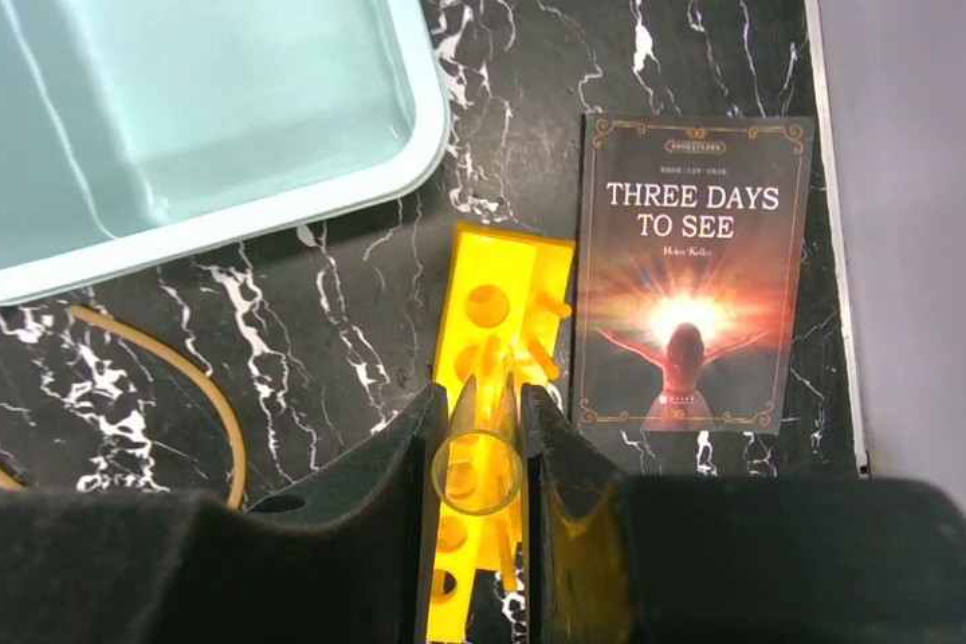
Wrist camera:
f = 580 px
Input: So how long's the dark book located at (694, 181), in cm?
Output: About 20.7 cm
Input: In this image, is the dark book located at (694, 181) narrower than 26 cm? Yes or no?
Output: Yes
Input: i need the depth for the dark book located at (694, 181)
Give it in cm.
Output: About 37.4 cm
